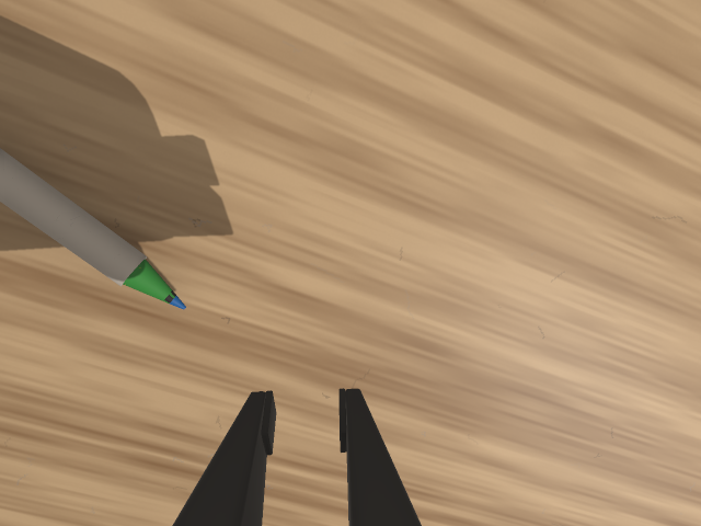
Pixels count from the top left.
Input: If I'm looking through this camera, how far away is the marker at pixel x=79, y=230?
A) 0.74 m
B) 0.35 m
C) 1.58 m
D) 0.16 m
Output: D)
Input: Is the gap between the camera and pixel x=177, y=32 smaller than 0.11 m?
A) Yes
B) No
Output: B)
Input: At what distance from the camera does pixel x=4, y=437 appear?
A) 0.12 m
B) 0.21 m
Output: B)
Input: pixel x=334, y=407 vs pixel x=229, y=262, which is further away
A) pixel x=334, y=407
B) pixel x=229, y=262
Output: A)
